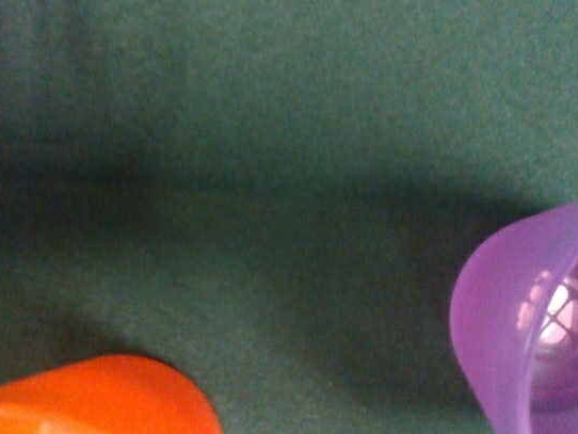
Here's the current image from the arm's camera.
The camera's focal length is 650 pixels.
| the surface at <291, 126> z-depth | 7.3 inches |
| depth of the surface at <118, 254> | 7.3 inches |
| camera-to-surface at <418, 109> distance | 7.3 inches |
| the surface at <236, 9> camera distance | 7.3 inches |
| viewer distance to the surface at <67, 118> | 7.3 inches |
